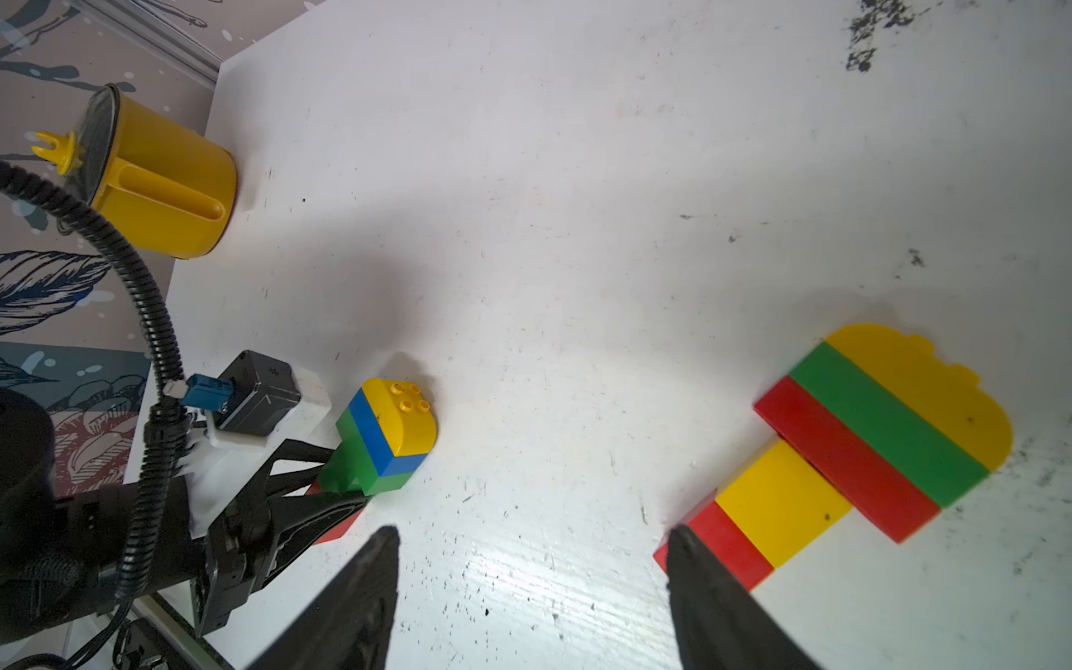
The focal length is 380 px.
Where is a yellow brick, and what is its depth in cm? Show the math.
Pixel: (779, 501)
Endpoints: (744, 533), (816, 471)
Size in the image = √((816 − 744)² + (533 − 471)²) = 95 px
Actual size ≈ 3.8 cm
Depth = focal length × actual size / size in the image = 380 × 3.8 / 95 = 15.2 cm
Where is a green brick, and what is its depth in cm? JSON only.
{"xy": [906, 440], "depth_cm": 14.1}
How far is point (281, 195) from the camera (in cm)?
45.4
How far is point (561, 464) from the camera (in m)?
0.24
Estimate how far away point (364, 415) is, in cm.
27.7
